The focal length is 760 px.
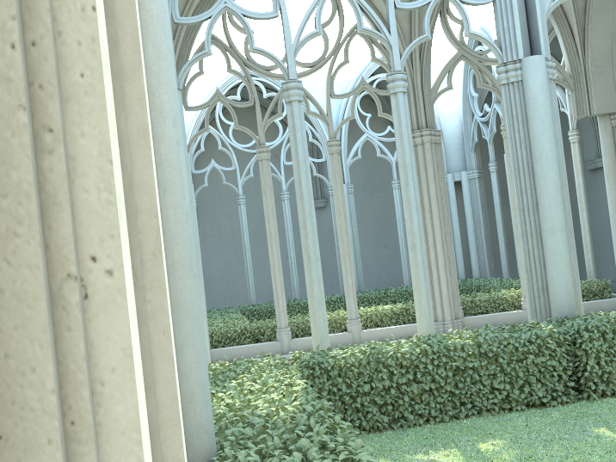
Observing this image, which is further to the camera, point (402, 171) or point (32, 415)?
point (402, 171)

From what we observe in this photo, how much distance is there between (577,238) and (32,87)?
26.3 metres

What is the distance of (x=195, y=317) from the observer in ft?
13.7

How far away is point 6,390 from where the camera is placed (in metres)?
0.40

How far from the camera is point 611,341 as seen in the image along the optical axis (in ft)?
27.3

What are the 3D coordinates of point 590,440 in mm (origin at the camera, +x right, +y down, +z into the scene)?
(2463, 1830, 6621)

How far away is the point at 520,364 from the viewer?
318 inches

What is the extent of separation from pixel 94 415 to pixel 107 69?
0.21 meters

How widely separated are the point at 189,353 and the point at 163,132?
3.96ft

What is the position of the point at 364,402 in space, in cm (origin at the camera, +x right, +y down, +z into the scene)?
(58, 177, 786)

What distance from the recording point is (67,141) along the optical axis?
432 mm

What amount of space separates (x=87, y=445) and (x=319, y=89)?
23.7m

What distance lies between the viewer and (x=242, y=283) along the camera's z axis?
26.0m

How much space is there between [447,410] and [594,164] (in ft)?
56.1

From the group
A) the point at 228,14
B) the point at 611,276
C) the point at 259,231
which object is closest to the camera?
the point at 228,14

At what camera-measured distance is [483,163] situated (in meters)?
27.4

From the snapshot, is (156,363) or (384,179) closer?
(156,363)

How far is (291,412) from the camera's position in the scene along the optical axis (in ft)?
16.9

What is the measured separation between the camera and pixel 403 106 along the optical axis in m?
9.18

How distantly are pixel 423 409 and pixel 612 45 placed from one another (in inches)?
369

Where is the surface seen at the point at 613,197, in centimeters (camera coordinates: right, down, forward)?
(578, -63, 1441)

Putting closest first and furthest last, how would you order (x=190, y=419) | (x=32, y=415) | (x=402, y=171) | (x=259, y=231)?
(x=32, y=415) → (x=190, y=419) → (x=402, y=171) → (x=259, y=231)
